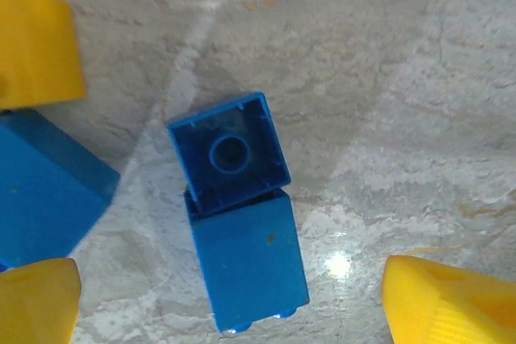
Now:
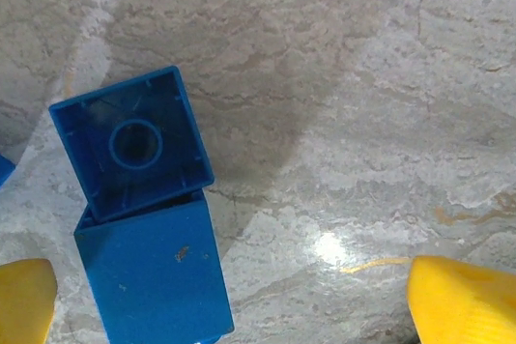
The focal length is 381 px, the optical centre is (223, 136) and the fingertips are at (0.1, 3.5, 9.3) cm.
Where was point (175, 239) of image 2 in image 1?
[265, 227]
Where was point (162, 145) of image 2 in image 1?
[250, 154]
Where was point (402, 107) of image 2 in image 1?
[429, 119]
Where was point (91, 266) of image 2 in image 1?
[201, 249]
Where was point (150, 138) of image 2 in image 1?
[240, 149]
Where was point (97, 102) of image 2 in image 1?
[201, 122]
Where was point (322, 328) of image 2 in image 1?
[368, 310]
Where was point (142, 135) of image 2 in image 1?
[234, 147]
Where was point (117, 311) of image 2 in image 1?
[220, 286]
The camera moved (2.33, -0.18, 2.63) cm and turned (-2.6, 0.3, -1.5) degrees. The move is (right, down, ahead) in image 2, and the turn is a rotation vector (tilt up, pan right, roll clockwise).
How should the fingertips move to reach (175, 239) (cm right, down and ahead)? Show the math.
In image 1: (265, 227)
Lens distortion: small
Corrected for the turn = (265, 227) rotated by (2.6, -0.3, 1.5) degrees = (260, 210)
Shift in x = 260 - 175 = 85 px
Pixels from centre = 260 - 223 = 37 px
Depth = (focal length * move right - pixels from centre * move ahead) / shift = (381 * 2.33 - 37 * 2.63) / 85 = (887.73 - 97.31) / 85 = 790.42 / 85 = 9.3 cm
Right of the camera = (x - centre x) * depth / focal length = (175 - 223) * 9.3 / 381 = -1.2 cm
Down from the camera = (y - centre y) * depth / focal length = (239 - 136) * 9.3 / 381 = 2.5 cm
From the fingertips = (right, down, depth) - fingertips = (-1.2, 2.5, 9.3) - (0.1, 3.5, 9.3) = (-1.3, -1.0, 0.0) cm
Would closing now pinch that exact spot? yes
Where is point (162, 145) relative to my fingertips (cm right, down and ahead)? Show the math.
In image 1: (250, 154)
Lens distortion: small
Corrected for the turn = (250, 154) rotated by (2.6, -0.3, 1.5) degrees = (248, 137)
Shift in x = 248 - 162 = 86 px
Pixels from centre = 248 - 223 = 25 px
Depth = (focal length * move right - pixels from centre * move ahead) / shift = (381 * 2.33 - 25 * 2.63) / 86 = (887.73 - 65.75) / 86 = 821.98 / 86 = 9.6 cm
Right of the camera = (x - centre x) * depth / focal length = (162 - 223) * 9.6 / 381 = -1.5 cm
Down from the camera = (y - centre y) * depth / focal length = (145 - 136) * 9.6 / 381 = 0.2 cm
From the fingertips = (right, down, depth) - fingertips = (-1.5, 0.2, 9.6) - (0.1, 3.5, 9.3) = (-1.6, -3.3, 0.3) cm
Would closing now pinch that exact spot? no
